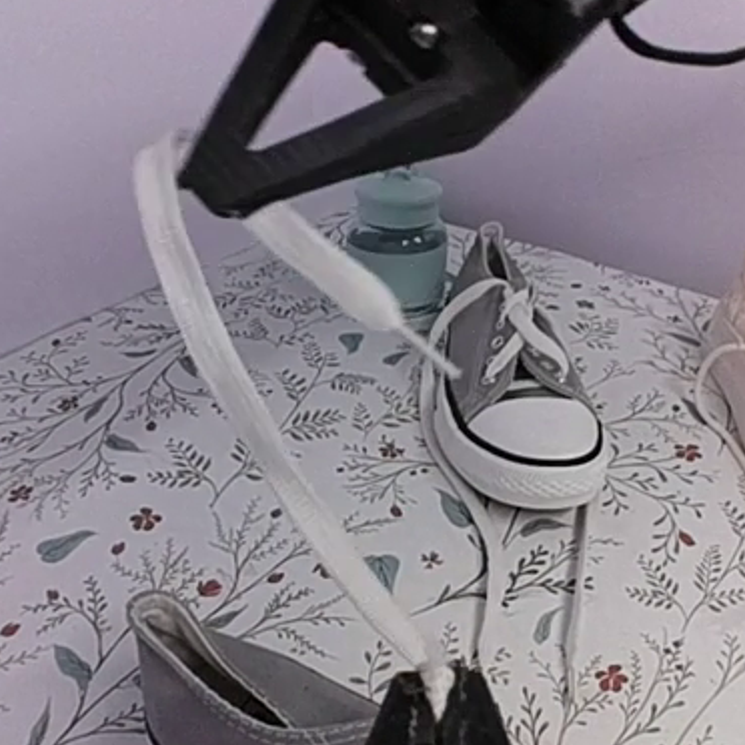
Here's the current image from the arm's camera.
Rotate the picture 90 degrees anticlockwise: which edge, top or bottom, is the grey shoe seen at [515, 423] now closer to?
Top.

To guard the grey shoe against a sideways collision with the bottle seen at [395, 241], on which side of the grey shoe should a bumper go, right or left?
Left.

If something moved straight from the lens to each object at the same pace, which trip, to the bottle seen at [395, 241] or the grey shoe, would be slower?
The bottle.

